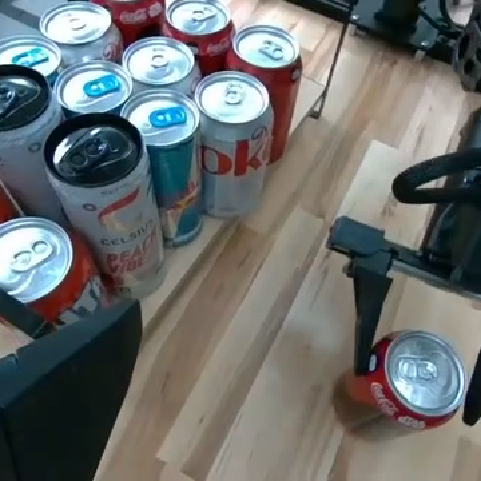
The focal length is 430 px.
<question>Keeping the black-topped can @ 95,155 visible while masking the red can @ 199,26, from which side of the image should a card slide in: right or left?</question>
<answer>right</answer>
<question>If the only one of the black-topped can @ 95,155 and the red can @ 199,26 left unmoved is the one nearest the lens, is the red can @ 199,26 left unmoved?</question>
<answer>no</answer>
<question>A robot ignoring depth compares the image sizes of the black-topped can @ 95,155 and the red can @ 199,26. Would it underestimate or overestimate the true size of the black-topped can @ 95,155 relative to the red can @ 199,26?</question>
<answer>overestimate</answer>
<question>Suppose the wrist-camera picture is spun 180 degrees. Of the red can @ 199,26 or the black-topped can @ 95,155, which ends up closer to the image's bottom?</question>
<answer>the red can</answer>
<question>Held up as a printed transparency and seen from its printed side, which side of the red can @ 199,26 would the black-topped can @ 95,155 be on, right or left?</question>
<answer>left</answer>
